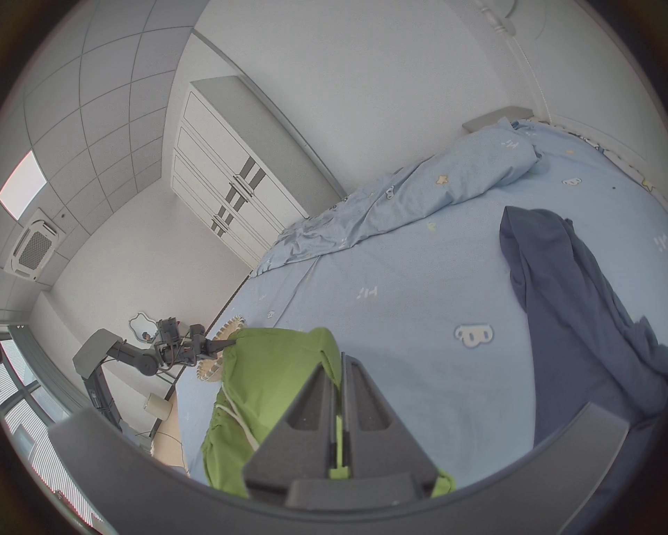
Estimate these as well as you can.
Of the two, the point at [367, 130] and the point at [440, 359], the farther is the point at [367, 130].
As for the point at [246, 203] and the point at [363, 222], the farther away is the point at [246, 203].
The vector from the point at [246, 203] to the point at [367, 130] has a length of 120.6 cm.
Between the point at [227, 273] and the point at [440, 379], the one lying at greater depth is the point at [227, 273].
